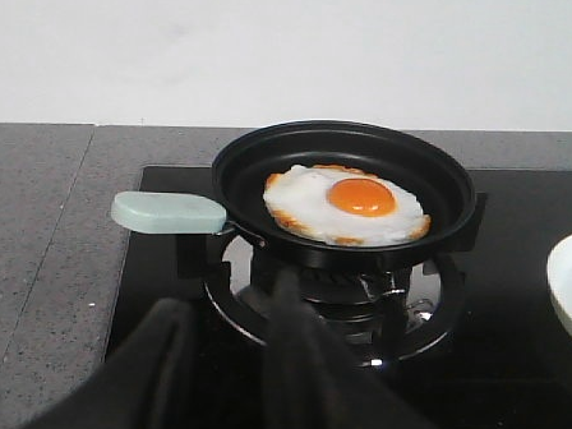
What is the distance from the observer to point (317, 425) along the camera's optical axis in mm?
85

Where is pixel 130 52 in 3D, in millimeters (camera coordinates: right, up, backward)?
(-158, 164, -626)

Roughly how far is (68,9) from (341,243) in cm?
39.7

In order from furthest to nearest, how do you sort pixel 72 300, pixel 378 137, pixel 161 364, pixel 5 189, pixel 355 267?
pixel 5 189 → pixel 378 137 → pixel 72 300 → pixel 355 267 → pixel 161 364

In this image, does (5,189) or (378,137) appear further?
(5,189)

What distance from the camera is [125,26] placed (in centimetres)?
61.1

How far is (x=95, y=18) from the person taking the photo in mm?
604

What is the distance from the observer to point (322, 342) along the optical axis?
10.3 cm

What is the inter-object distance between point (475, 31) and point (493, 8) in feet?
0.09

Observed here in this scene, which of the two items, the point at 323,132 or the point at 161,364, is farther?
the point at 323,132

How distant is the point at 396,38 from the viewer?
64.6cm

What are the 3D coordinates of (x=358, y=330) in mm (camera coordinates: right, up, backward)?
(44, -71, -394)

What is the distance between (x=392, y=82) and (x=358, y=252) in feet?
1.24

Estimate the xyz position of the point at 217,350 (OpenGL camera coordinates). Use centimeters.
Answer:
(-4.2, -8.3, -38.4)

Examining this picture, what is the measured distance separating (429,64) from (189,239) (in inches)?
14.96

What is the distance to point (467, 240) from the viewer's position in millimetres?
468

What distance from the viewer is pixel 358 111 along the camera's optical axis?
687 millimetres

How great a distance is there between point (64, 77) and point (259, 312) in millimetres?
373

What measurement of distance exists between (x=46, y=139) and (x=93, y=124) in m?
0.06

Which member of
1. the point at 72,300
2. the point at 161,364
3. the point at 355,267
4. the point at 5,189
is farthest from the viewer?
the point at 5,189

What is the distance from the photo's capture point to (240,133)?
0.67m

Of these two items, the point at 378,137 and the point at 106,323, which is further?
the point at 378,137

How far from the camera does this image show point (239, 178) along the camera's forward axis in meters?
0.42
